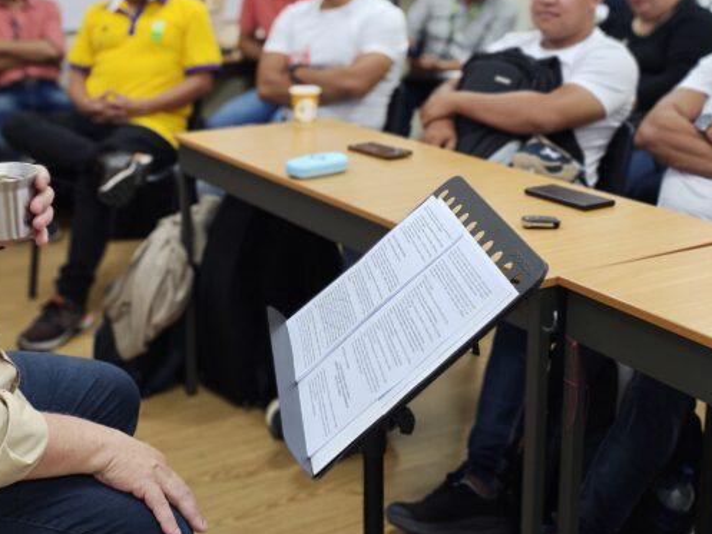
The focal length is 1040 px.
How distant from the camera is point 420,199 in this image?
2.13m

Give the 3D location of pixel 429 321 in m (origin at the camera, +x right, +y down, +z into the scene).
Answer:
(0.08, 0.06, 1.23)

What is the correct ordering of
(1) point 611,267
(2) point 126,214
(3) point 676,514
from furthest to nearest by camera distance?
1. (2) point 126,214
2. (3) point 676,514
3. (1) point 611,267

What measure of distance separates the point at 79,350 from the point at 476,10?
2.73m

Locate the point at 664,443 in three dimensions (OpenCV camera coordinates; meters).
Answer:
(0.56, 0.32, 1.98)

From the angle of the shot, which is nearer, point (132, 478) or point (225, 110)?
point (132, 478)

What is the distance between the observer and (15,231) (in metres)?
1.49

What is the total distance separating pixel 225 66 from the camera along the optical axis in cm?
485

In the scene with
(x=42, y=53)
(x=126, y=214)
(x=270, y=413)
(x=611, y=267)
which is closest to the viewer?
(x=611, y=267)

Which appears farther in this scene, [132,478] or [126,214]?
[126,214]

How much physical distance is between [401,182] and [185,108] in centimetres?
183

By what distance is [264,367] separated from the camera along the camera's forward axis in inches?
113

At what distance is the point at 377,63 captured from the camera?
329 cm

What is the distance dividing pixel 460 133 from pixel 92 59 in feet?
5.68

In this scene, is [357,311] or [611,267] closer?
[357,311]

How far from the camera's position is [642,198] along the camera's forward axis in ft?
11.3

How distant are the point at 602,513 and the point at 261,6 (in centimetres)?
326

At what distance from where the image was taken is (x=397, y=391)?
1.17 metres

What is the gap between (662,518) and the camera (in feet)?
6.91

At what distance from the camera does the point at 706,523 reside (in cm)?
207

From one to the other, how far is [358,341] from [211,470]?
1.33m

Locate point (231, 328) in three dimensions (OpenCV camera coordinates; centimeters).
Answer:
(-34, 17, 283)

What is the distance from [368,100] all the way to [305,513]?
1.52 m
